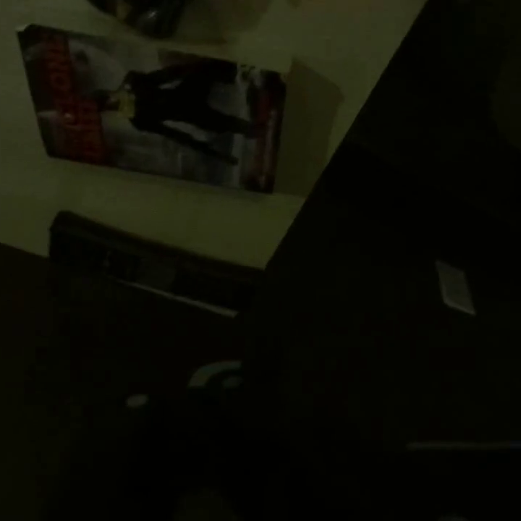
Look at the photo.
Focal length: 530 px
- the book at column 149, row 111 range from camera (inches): 14.8
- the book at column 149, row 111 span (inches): 6.8
